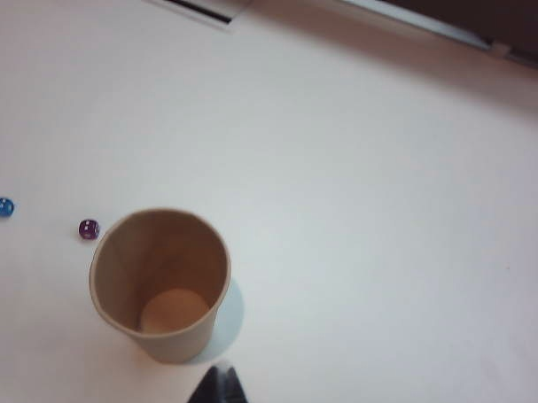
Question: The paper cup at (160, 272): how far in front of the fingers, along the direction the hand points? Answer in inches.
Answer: 5.9 inches

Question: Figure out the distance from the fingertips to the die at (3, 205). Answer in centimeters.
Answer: 30.2 centimeters

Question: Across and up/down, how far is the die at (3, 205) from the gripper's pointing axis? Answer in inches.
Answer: left: 7.9 inches / down: 3.3 inches

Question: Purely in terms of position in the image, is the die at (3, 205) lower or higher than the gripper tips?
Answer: higher

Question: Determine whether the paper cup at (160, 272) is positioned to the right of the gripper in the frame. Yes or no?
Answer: no

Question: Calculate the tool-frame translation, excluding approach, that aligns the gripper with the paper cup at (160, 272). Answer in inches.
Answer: left: 2.4 inches / down: 3.9 inches

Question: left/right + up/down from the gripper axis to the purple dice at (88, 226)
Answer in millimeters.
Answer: left: 130 millimeters / down: 95 millimeters

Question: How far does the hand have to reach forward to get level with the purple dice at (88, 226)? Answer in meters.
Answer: 0.200 meters

